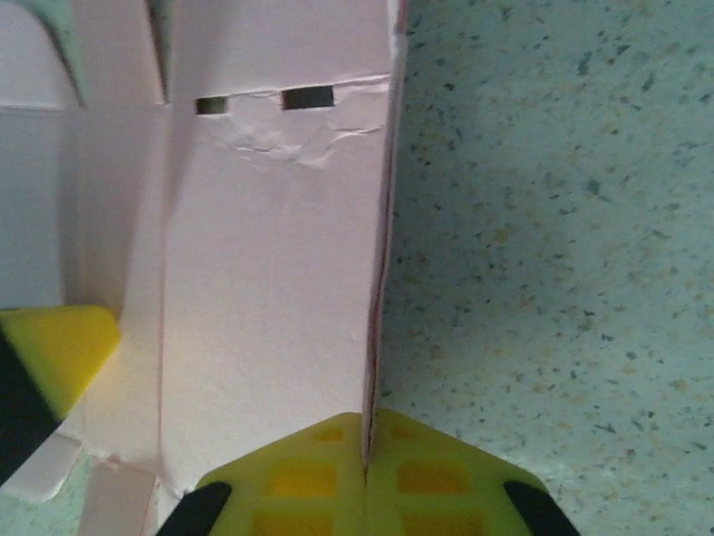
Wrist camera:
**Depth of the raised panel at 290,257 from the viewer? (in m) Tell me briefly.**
0.146m or so.

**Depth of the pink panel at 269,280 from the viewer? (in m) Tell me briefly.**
0.150m or so.

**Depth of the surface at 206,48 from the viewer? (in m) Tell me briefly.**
0.146m or so.

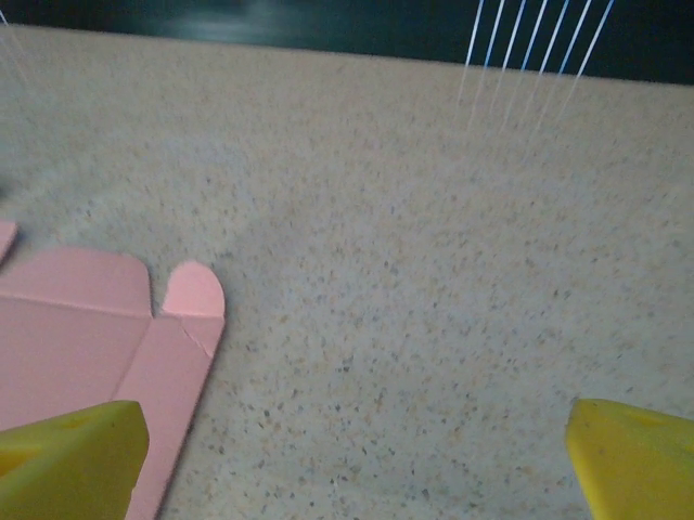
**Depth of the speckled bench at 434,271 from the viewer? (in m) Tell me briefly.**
0.255m or so.

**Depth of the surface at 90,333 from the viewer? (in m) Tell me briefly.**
0.222m or so.

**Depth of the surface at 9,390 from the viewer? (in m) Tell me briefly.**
0.201m or so.

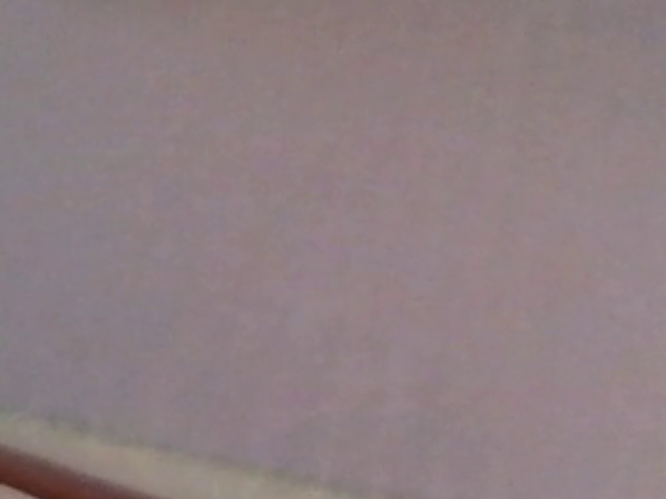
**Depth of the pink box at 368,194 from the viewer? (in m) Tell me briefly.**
0.083m or so.

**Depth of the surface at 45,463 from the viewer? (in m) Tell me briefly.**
0.071m or so.

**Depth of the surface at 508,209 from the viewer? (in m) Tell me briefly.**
0.084m or so.

